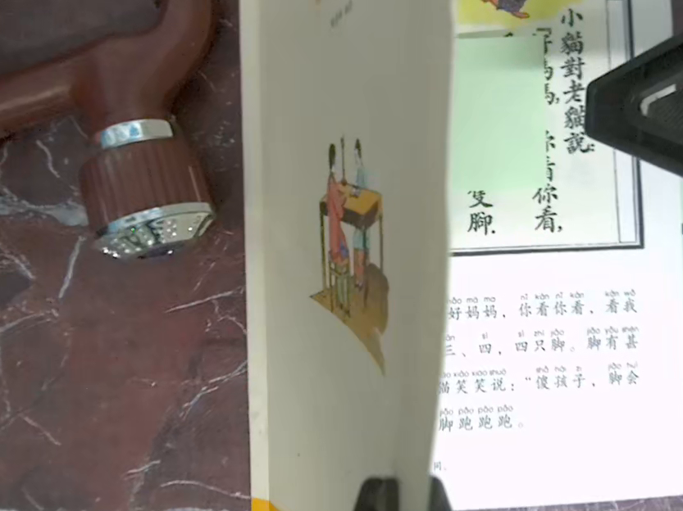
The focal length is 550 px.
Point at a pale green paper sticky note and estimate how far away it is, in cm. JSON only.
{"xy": [495, 115], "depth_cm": 21.1}
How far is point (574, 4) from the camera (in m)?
0.22
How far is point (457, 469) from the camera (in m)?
0.20
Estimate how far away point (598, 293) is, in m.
0.21
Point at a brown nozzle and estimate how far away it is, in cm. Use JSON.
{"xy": [113, 83], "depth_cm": 17.7}
